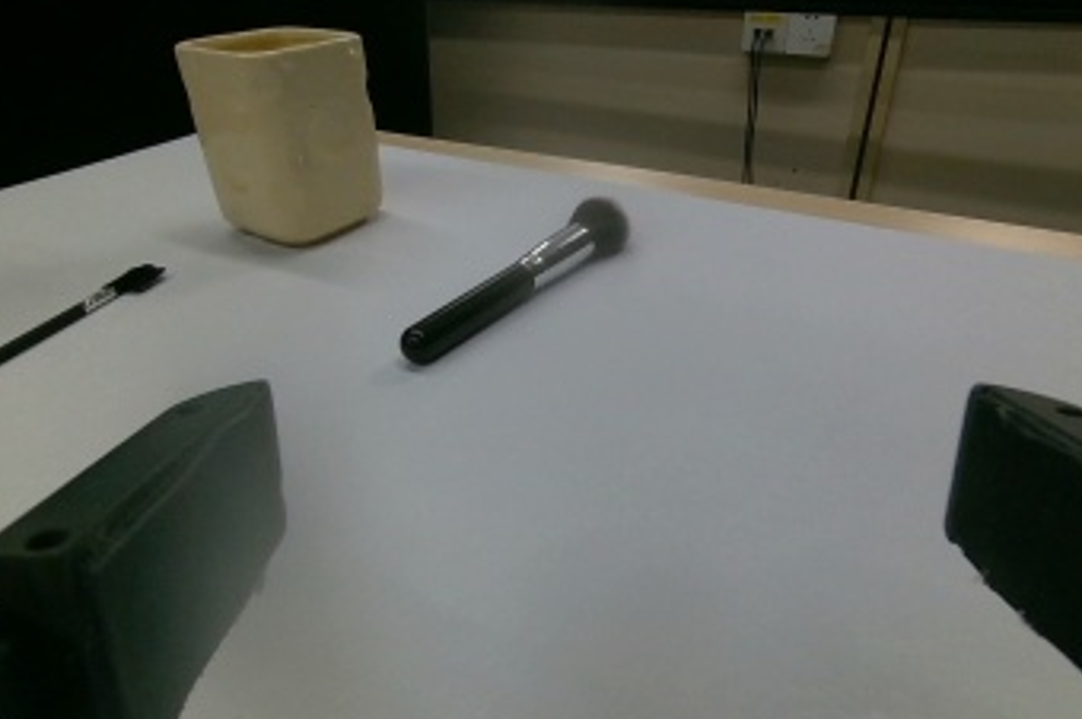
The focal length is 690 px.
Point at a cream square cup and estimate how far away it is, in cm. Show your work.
Position in the image: (288, 128)
Edge pixels: (200, 149), (373, 122)
Apparent size = √((373 - 200)² + (149 - 122)²) = 175 px
Actual size ≈ 10.0 cm
Depth = focal length · actual size / apparent size = 690 · 10.0 / 175 = 39.4 cm
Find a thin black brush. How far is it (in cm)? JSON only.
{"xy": [14, 351], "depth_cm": 31.6}
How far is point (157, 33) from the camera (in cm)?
90.1
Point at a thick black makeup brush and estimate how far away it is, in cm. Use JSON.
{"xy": [507, 281], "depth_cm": 33.2}
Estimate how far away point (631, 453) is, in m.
0.248
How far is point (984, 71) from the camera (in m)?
1.253
